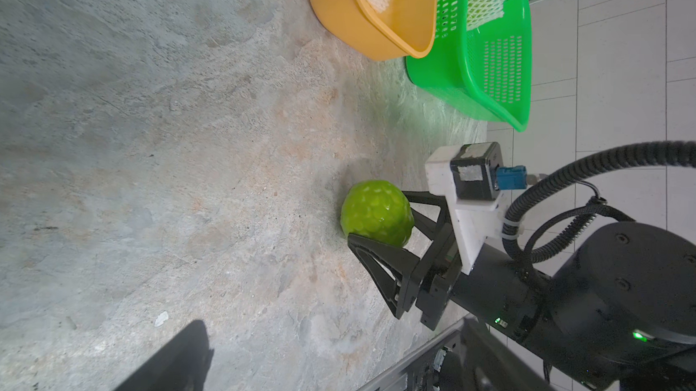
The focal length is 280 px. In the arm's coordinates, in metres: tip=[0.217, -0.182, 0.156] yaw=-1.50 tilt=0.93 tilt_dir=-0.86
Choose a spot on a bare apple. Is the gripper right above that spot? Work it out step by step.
Bare apple: pixel (376, 217)
Where the gripper would land: (184, 254)
Gap right in the image: about 0.151 m
Gap up in the image: about 0.014 m
Image right, in the arm's axes = (cos(yaw), sin(yaw)) = (cos(-1.50), sin(-1.50)) = (0.071, -0.997)
Image up, in the arm's axes = (-sin(yaw), cos(yaw)) = (0.997, 0.071)
Move = gap right * image right + gap up * image up = 0.151 * (0.071, -0.997) + 0.014 * (0.997, 0.071) = (0.025, -0.150) m
Target = tip + move = (0.217, -0.182) + (0.025, -0.150) = (0.242, -0.332) m
Length of the move = sqrt(0.025^2 + (-0.150)^2) = 0.152 m
Lined up (within 0.02 m)? 0.152 >= 0.02, so no
